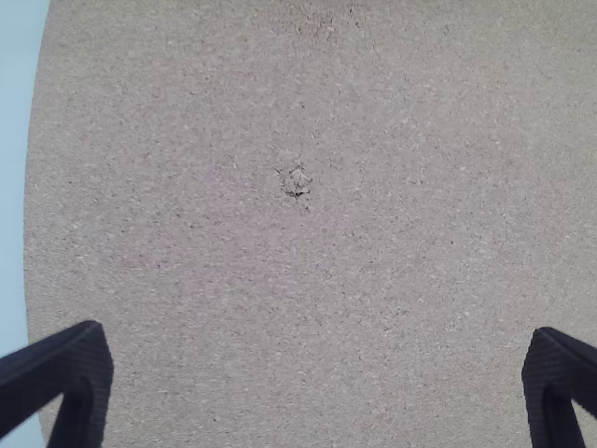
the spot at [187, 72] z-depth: 7.9 inches.
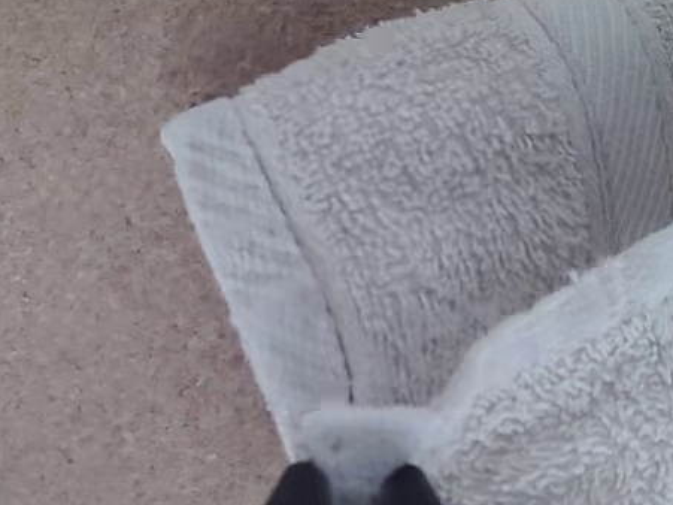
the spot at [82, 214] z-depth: 5.9 inches.
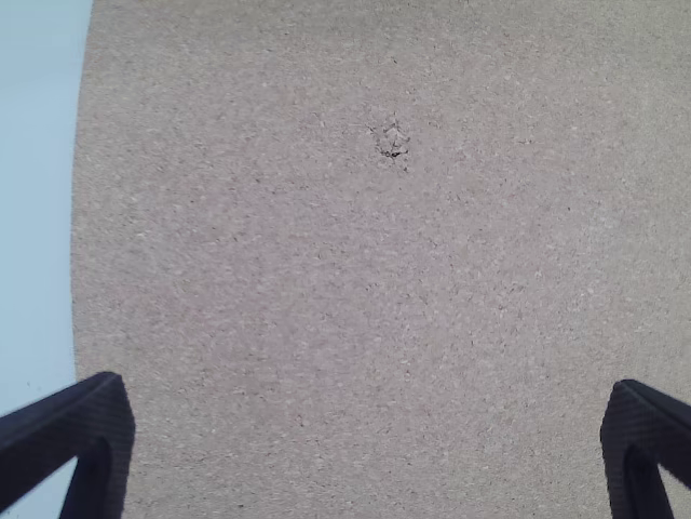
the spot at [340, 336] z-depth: 8.1 inches.
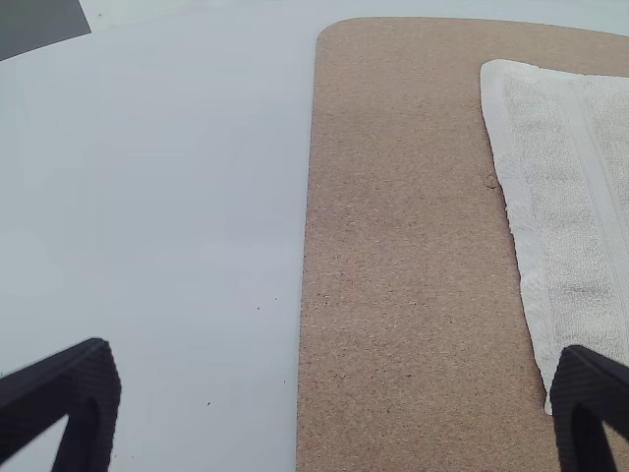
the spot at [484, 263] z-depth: 12.4 inches.
